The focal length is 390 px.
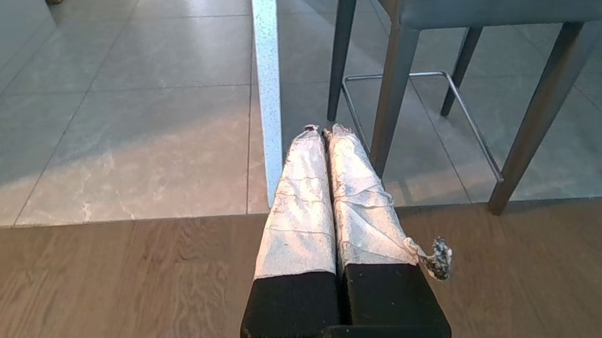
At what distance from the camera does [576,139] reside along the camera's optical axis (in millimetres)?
1239

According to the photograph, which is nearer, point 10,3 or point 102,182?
point 102,182

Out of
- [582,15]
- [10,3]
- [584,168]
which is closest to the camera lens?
[582,15]

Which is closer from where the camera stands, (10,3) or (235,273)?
(235,273)

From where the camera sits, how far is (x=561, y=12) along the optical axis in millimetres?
628

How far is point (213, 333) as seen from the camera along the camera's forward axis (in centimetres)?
80.5

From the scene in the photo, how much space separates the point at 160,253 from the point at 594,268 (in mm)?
1042

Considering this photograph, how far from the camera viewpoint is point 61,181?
3.554 feet

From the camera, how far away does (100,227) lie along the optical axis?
977 millimetres

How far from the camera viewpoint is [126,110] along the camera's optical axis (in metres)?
1.31

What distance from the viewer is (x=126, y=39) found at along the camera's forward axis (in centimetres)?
167.7

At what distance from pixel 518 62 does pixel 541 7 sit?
108.3cm

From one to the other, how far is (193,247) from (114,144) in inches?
19.40

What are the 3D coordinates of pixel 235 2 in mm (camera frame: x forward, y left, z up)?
(1956, 338, 861)

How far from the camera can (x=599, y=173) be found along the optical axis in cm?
114.0

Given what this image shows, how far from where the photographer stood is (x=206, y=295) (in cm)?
86.0

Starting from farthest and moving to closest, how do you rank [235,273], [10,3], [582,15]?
[10,3], [235,273], [582,15]

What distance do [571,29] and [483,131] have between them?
1.995 feet

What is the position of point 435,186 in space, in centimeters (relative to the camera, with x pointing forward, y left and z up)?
(109.5, -37.9, -5.0)

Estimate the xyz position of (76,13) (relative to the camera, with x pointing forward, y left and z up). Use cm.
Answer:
(186.0, 112.3, 78.1)

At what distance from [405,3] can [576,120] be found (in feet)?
3.42

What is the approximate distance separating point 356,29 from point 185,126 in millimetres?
936
